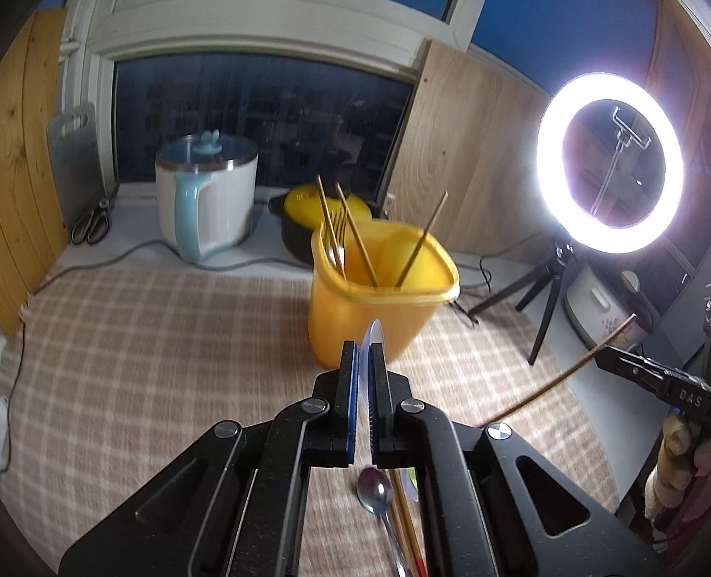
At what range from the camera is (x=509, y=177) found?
1.730 feet

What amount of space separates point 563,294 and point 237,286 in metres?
0.804

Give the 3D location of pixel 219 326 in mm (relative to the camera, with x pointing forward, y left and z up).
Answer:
(320, 169, -48)

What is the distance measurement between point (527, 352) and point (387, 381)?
462 millimetres

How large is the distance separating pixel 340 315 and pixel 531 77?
710 mm

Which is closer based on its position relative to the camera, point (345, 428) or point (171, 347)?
point (345, 428)

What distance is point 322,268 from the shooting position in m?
0.236

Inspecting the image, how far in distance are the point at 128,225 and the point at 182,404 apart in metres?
0.377

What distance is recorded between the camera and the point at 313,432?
0.073 meters

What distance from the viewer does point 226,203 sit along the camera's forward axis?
14.19 inches

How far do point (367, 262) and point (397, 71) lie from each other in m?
0.376

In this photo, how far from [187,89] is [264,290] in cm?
43.0

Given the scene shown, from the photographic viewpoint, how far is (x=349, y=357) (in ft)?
0.354

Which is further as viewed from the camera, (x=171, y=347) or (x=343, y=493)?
(x=171, y=347)

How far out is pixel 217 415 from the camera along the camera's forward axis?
24.2 cm

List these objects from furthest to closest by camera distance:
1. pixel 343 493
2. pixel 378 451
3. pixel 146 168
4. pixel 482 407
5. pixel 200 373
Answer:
pixel 146 168 > pixel 482 407 > pixel 200 373 > pixel 343 493 > pixel 378 451

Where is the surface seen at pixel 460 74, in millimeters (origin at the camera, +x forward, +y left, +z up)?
(374, -187, 385)

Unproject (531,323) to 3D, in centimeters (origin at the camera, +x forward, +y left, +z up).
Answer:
(50.0, -36.3, -7.5)

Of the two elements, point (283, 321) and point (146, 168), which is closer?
point (283, 321)

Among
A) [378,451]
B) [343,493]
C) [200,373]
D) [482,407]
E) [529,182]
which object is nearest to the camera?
[378,451]

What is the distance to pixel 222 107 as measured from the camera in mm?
419

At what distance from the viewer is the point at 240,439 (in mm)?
64

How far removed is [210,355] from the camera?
0.289 m
